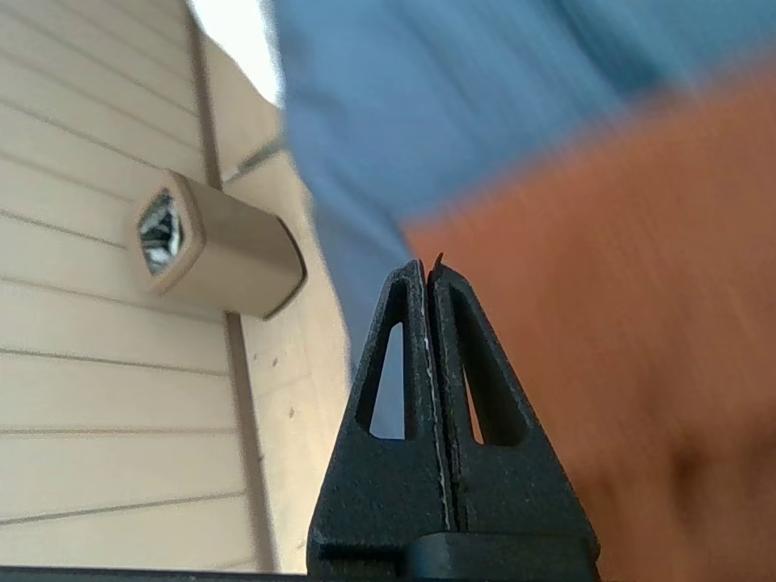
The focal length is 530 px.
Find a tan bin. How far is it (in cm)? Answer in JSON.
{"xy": [229, 267], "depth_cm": 95.1}
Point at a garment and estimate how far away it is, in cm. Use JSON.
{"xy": [440, 87], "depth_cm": 28.9}
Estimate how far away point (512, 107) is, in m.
0.261
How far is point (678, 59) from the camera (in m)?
0.216
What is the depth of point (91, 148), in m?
1.044
